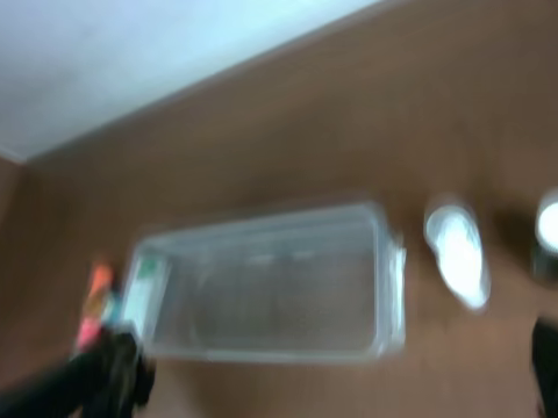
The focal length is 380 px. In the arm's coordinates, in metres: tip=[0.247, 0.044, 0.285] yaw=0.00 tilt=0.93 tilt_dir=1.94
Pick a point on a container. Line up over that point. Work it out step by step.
Container: pixel (266, 289)
Going straight down, the gripper lands at: (467, 367)
Offset right in the picture: about -0.223 m
Offset up in the picture: about 0.091 m
Picture right, in the arm's axes = (cos(yaw), sin(yaw)) = (cos(0.00), sin(0.00)) = (1.000, 0.000)
Picture up, in the arm's axes = (-sin(yaw), cos(yaw)) = (0.000, 1.000)
Move = offset right * picture right + offset up * picture up = -0.223 * (1.000, 0.000) + 0.091 * (0.000, 1.000) = (-0.223, 0.091) m
Target = tip + move = (0.247, 0.044) + (-0.223, 0.091) = (0.024, 0.135) m
Length of the move = sqrt((-0.223)^2 + 0.091^2) = 0.241 m
Lined up before moving (within 0.02 m)? 0.241 >= 0.02, so no
